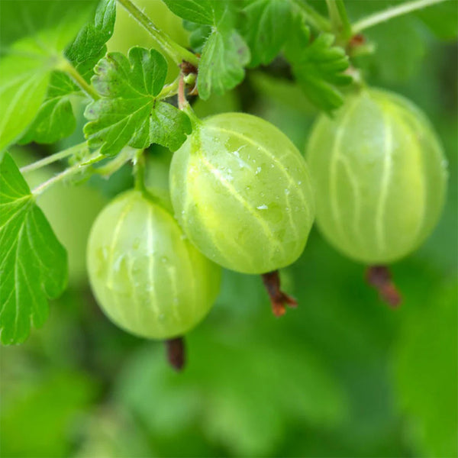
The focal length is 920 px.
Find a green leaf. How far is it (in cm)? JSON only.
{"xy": [133, 104], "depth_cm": 10.7}
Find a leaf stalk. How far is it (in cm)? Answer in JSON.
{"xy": [53, 158], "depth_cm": 11.4}
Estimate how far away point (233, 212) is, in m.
0.106
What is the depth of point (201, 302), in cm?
12.2
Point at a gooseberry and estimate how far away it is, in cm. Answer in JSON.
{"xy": [377, 176], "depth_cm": 12.8}
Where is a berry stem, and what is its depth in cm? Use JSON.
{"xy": [185, 103], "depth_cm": 10.7}
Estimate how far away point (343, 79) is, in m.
0.122
